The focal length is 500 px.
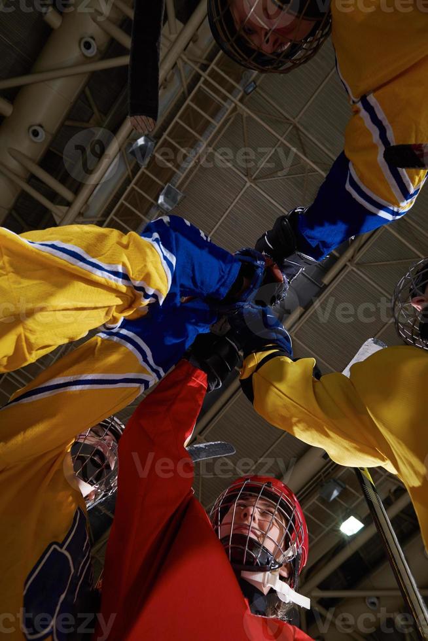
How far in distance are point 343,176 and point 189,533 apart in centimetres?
162

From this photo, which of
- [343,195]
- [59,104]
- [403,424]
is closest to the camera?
[403,424]

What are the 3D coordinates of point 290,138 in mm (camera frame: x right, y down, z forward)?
(1055, -2514, 6898)

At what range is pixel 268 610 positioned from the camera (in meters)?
2.27

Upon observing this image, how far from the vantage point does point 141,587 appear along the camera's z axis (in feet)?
6.43

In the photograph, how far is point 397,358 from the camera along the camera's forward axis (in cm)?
170

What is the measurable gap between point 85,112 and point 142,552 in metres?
6.82

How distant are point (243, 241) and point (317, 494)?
408cm

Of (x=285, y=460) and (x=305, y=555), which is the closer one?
(x=305, y=555)

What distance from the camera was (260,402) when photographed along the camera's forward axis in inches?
89.2

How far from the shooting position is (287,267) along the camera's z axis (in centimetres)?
257

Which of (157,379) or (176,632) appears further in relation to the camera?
(157,379)

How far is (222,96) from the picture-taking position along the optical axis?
266 inches

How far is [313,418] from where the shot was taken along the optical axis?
78.9 inches

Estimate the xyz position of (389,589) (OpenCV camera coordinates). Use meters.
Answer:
(2.57, 3.95, 7.30)

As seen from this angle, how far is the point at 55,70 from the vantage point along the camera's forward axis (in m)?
6.48

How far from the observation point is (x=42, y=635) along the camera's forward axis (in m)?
1.86

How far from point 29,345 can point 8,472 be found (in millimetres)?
632

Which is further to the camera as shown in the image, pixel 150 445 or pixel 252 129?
pixel 252 129

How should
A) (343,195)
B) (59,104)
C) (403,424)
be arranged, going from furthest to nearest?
(59,104)
(343,195)
(403,424)

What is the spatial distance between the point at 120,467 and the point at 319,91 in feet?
19.8

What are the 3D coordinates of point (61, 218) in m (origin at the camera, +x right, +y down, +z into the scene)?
(-2.24, -1.50, 7.34)

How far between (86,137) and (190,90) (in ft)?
5.53
